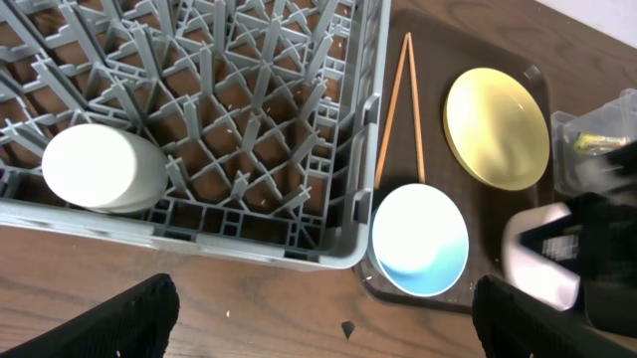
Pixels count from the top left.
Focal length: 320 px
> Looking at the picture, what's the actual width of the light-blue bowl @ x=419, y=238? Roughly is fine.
4 inches
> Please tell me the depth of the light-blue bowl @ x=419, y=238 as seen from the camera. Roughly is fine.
15 inches
